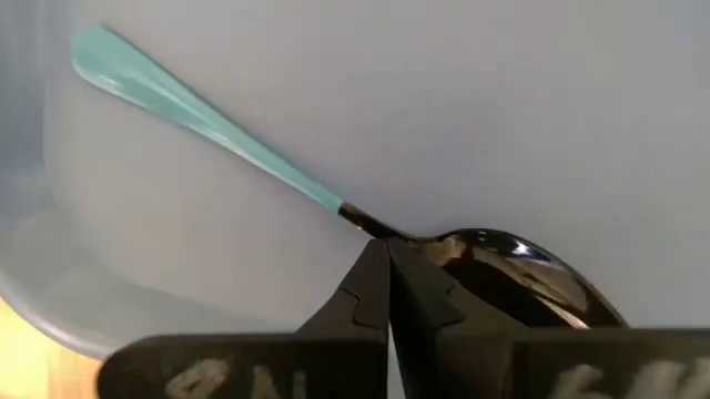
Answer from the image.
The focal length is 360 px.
### Give the depth of the teal-handled spoon at pixel 332,200 relative to the camera. Tell me briefly.
128 mm, roughly.

### How much deeper does pixel 256,98 sit in the image than pixel 582,109? Tell me briefly.
Around 24 mm deeper.

### I want to know how far pixel 203,225 is from the camera. Answer in a sentence.
It's 143 mm away.

### Find the difference in distance from the camera, pixel 211,42 versus pixel 577,24. Answer in a sentence.
Pixel 211,42 is farther by 29 mm.

